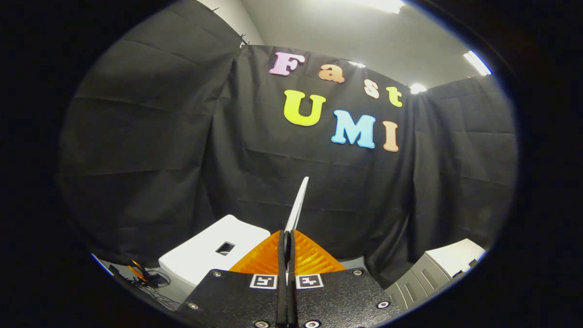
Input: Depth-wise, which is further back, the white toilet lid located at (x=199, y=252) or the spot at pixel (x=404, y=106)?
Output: Farther: the spot at pixel (x=404, y=106)
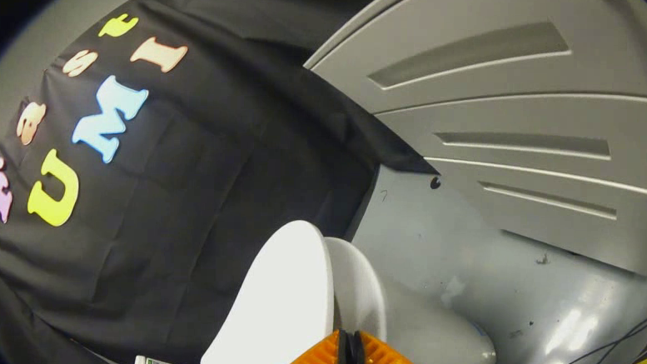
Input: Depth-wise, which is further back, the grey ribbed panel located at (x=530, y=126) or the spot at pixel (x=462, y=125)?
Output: Farther: the spot at pixel (x=462, y=125)
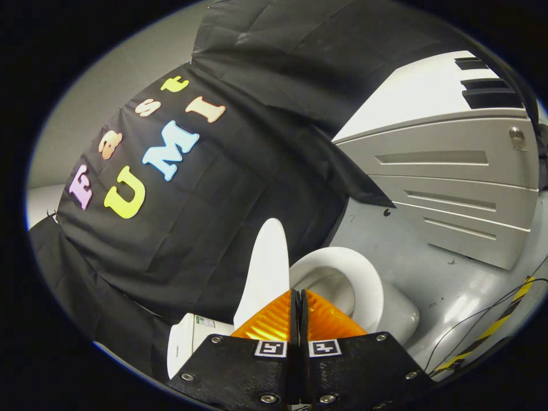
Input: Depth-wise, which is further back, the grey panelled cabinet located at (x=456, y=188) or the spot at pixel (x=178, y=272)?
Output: Farther: the spot at pixel (x=178, y=272)
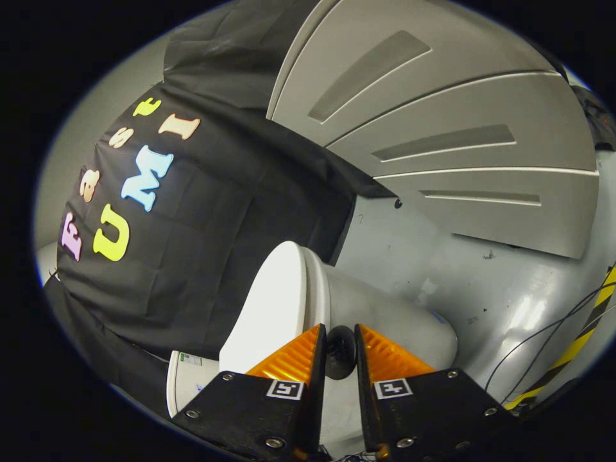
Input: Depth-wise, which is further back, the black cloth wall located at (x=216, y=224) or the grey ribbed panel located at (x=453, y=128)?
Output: Farther: the black cloth wall
